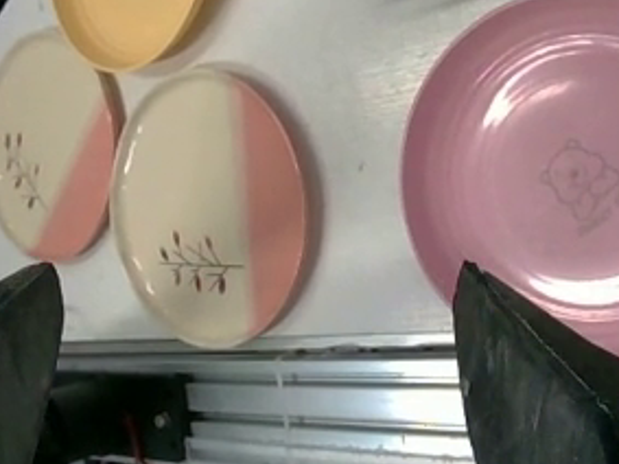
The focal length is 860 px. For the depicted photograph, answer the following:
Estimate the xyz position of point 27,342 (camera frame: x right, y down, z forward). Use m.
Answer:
(-0.043, 0.017, 0.131)

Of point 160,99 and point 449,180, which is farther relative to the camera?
point 160,99

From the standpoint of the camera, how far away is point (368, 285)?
1.861ft

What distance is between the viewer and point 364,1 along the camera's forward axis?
547mm

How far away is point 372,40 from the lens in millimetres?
545

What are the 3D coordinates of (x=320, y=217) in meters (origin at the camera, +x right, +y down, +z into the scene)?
(0.007, -0.010, 0.587)

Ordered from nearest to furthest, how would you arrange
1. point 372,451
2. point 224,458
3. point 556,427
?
point 556,427, point 372,451, point 224,458

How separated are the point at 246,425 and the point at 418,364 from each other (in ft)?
0.544

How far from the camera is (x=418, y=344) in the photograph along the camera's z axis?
0.547 m

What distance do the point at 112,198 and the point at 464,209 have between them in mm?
322

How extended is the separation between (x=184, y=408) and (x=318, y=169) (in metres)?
0.234

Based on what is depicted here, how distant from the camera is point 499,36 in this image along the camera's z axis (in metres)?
0.473

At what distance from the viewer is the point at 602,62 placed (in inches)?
17.60

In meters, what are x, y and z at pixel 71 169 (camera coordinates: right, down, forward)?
(-0.211, -0.055, 0.753)

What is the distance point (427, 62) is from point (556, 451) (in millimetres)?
449

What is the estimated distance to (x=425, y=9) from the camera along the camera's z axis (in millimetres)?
519

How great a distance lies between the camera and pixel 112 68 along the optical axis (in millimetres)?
676

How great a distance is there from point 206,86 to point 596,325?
1.074 ft

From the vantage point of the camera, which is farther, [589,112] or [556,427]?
[589,112]

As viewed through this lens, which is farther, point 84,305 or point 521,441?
point 84,305

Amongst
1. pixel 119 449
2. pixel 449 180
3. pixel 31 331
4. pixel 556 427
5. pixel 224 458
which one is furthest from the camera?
pixel 119 449

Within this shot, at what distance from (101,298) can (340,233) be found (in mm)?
274

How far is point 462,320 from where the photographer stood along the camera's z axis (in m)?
0.144
